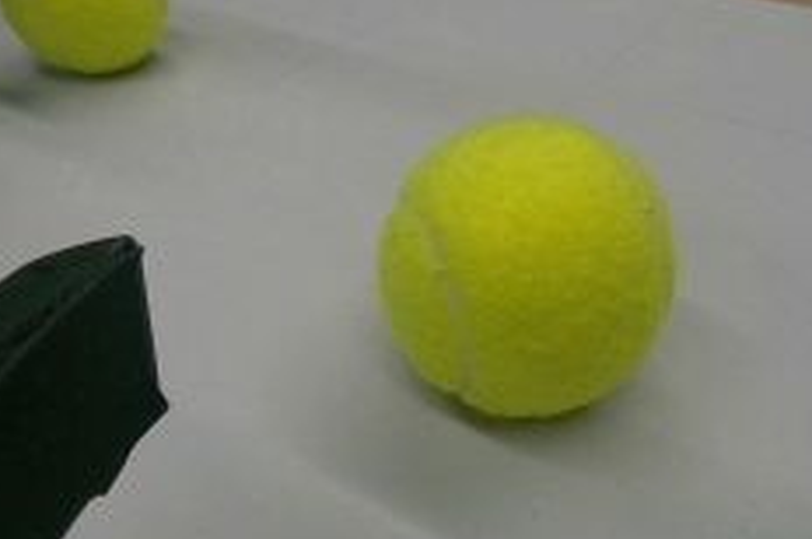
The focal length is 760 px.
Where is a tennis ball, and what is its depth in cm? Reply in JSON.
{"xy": [526, 236], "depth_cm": 14.1}
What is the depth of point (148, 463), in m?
0.168
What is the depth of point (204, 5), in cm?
40.0
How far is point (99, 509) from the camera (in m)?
0.159
